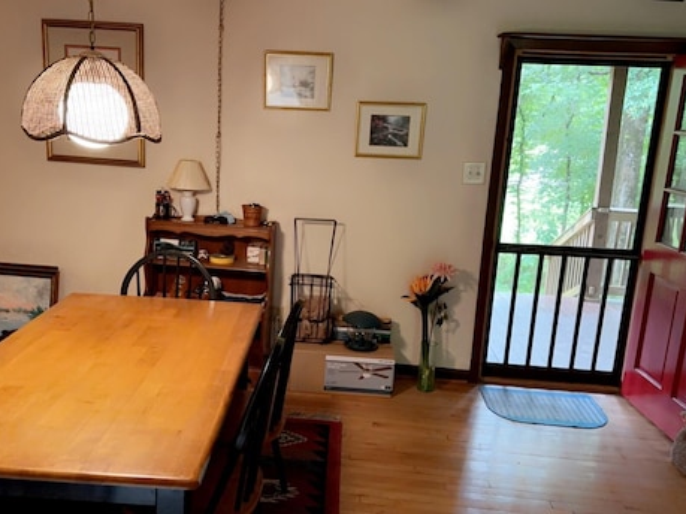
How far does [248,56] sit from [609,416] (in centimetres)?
276

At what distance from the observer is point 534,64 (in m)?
3.46

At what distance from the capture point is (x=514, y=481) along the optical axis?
9.02 ft

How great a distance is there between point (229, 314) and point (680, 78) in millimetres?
2536

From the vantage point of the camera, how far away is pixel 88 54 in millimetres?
1803

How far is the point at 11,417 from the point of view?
1.53m

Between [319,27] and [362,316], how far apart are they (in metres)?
1.59

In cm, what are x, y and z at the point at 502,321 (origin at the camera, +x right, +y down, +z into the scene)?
(113, 46, 450)

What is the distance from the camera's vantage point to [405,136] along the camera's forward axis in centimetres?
348

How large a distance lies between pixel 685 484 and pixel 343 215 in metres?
2.09

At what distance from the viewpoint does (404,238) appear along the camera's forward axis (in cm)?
361

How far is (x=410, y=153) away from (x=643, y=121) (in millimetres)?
1282

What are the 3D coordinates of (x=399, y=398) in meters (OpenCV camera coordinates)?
(0.31, 0.78, 3.48)

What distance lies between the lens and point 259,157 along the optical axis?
3516 millimetres

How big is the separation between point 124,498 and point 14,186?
276 cm

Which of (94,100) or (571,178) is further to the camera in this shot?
(571,178)

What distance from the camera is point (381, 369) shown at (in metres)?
3.42

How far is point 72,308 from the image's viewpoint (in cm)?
237

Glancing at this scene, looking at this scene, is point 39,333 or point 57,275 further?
point 57,275

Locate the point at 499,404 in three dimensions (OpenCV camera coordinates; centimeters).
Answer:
(86, 81, 349)

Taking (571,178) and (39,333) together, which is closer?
(39,333)
